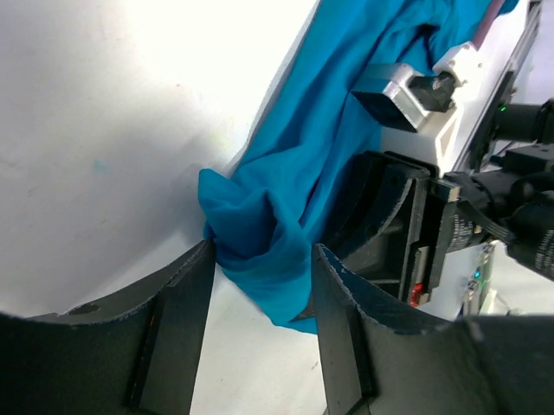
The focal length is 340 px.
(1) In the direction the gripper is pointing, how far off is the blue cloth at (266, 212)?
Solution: Around 2.1 centimeters forward.
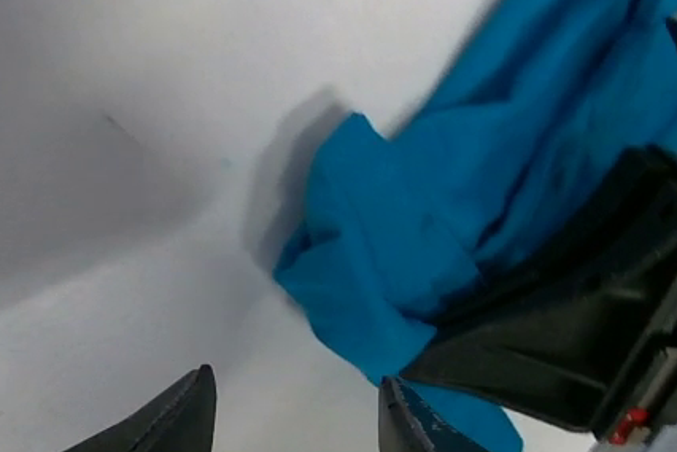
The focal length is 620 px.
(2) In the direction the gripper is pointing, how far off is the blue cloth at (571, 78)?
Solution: Around 16.1 centimeters forward.
